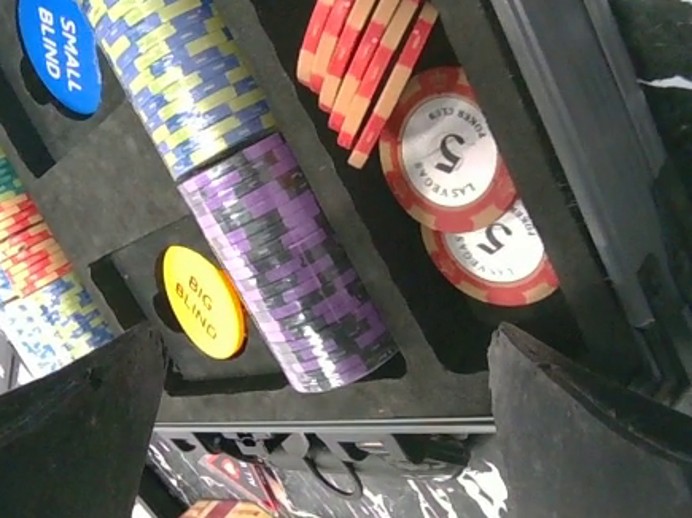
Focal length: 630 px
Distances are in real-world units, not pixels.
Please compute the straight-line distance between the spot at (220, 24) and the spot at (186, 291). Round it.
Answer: 12 cm.
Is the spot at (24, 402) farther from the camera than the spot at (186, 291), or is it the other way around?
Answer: The spot at (186, 291).
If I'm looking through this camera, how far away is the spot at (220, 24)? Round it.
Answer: 15 cm.
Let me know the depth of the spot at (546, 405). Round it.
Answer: 11 cm.
